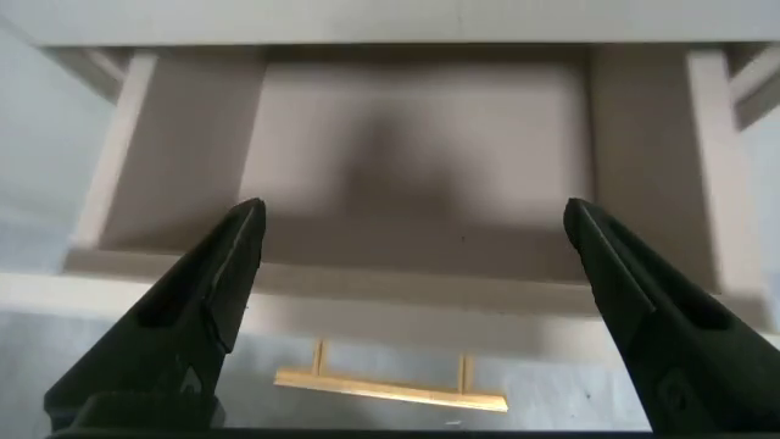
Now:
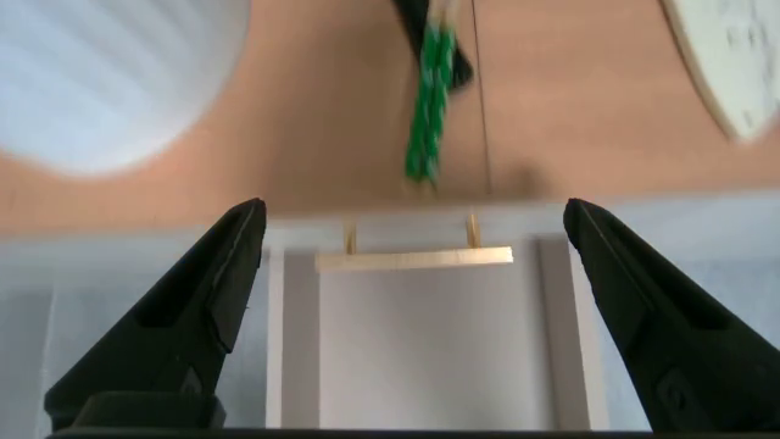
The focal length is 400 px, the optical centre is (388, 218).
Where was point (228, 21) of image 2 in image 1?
out of view
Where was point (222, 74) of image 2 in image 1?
out of view
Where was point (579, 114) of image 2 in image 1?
out of view
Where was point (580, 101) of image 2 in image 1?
out of view
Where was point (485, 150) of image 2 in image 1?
out of view
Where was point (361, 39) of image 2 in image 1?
out of view
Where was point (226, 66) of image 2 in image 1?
out of view
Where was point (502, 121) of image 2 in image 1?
out of view
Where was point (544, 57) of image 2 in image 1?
out of view
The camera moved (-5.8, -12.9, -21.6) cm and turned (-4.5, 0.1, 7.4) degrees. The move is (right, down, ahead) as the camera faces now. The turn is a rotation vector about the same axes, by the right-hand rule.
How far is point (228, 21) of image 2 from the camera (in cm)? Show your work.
Match in image 1: out of view, so can't triangulate
Estimated depth ~ 21.2 cm
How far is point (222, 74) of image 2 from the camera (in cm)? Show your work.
Match in image 1: out of view, so can't triangulate
Estimated depth ~ 20.5 cm
